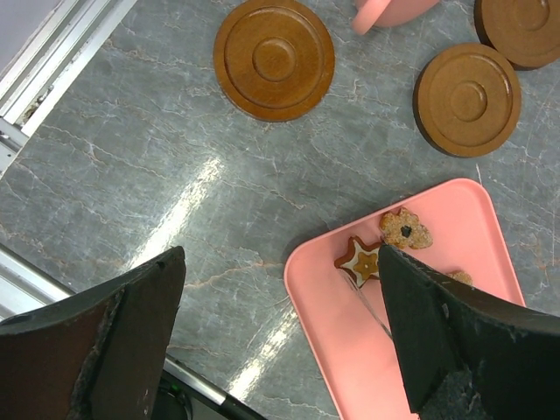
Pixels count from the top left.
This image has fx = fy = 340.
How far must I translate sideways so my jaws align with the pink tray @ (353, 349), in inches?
My estimate is 2.8 in right.
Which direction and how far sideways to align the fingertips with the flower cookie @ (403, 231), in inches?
4.6 in right, more or less.
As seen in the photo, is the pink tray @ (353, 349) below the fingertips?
Yes.
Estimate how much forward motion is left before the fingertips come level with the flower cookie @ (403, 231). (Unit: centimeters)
The flower cookie @ (403, 231): 11.8 cm.
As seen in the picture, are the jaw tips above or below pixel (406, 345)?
The jaw tips appear above pixel (406, 345) in the picture.
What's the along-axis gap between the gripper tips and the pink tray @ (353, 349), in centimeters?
Estimated 3.4 cm.
